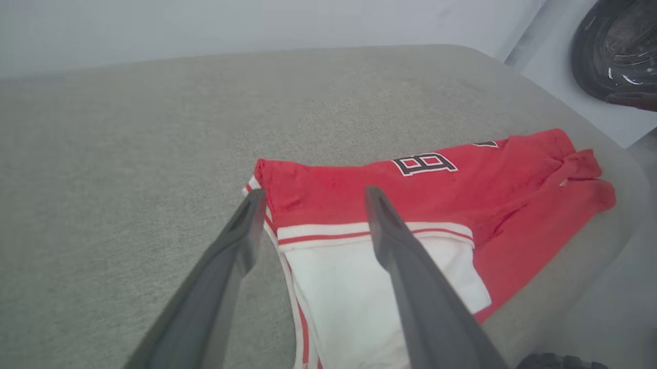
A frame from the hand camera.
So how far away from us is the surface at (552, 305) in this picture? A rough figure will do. 23 centimeters
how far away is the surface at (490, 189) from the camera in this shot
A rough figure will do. 27 centimeters
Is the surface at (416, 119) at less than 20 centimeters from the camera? no
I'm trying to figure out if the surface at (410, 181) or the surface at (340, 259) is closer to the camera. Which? the surface at (340, 259)
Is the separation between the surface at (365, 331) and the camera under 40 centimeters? yes
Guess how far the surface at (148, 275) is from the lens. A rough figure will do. 17 centimeters
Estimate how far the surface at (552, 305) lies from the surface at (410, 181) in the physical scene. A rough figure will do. 18 centimeters
